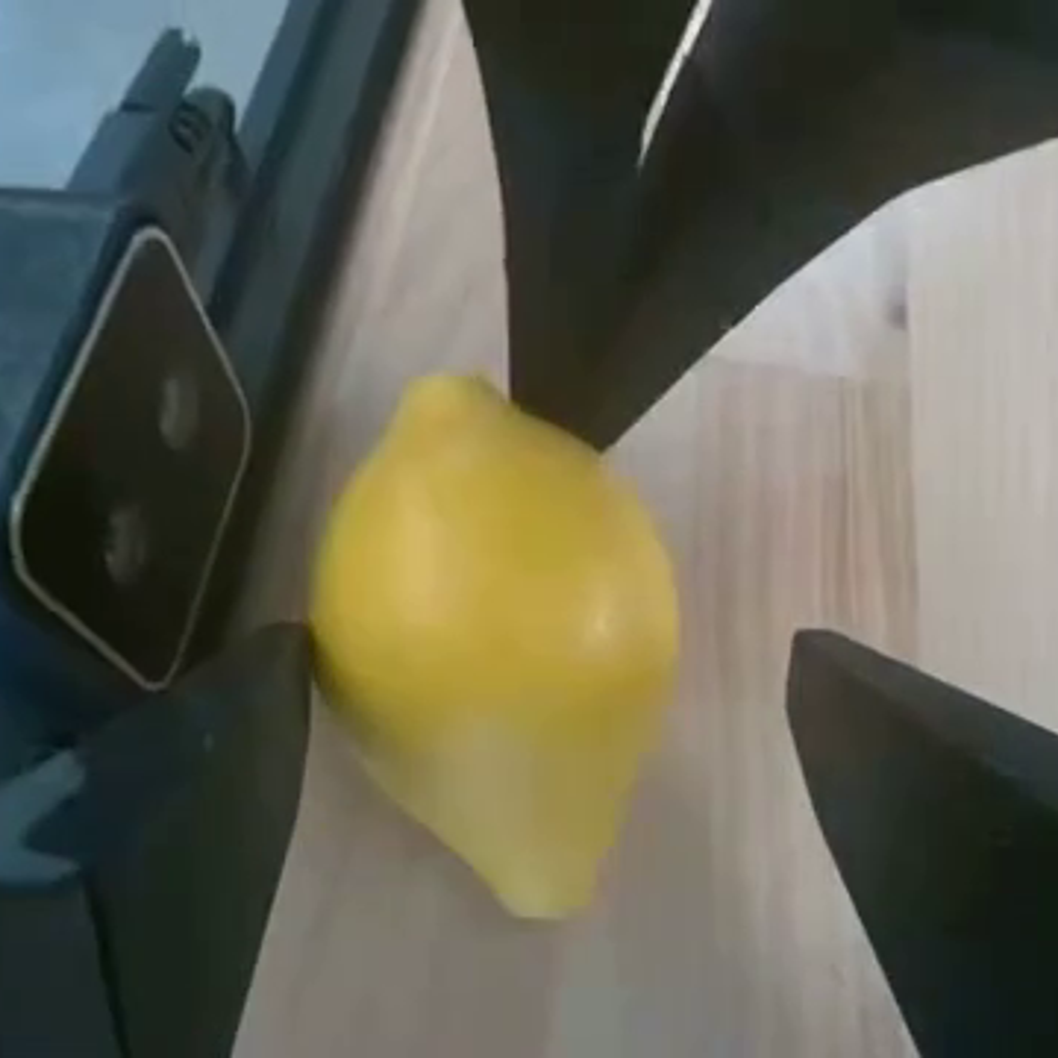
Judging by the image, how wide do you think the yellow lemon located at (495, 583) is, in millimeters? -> 43 mm
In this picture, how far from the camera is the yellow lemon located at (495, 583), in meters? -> 0.098 m
